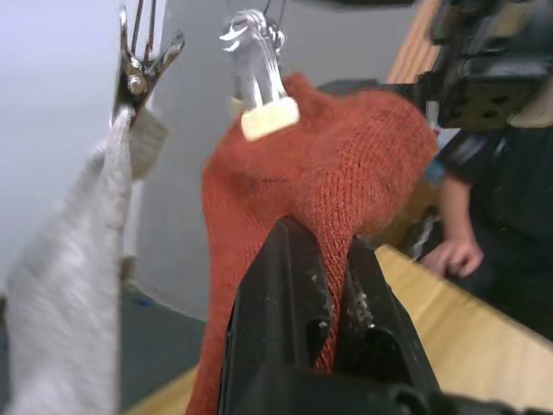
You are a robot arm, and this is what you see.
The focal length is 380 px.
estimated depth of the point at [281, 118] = 136 millimeters
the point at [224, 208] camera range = 127 millimeters
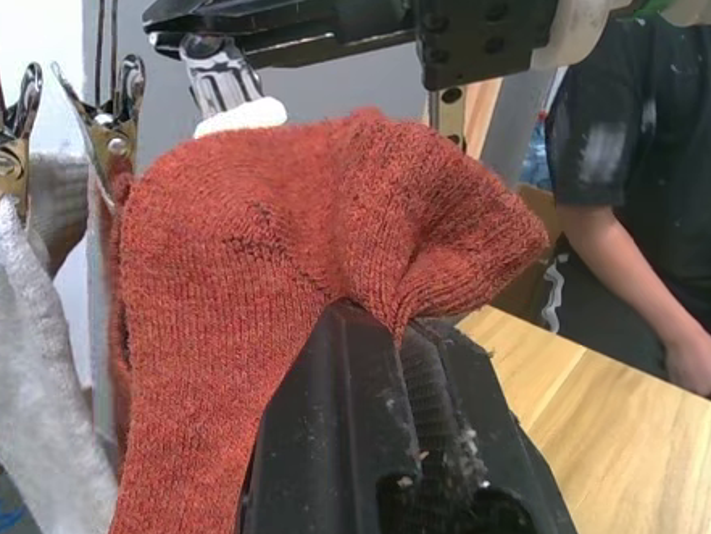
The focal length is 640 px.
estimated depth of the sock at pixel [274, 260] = 107 millimeters
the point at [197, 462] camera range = 90 millimeters
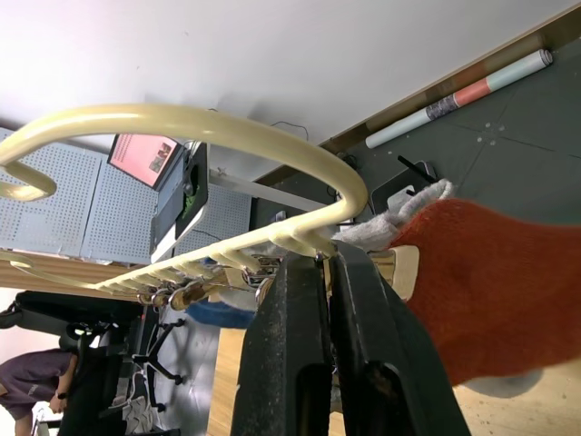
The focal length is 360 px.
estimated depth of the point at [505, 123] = 972 millimeters
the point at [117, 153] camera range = 1214 millimeters
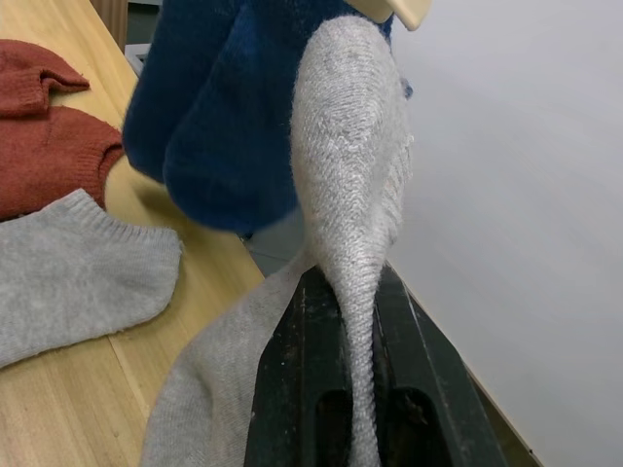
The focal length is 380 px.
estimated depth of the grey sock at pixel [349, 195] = 72 millimeters
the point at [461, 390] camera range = 58 millimeters
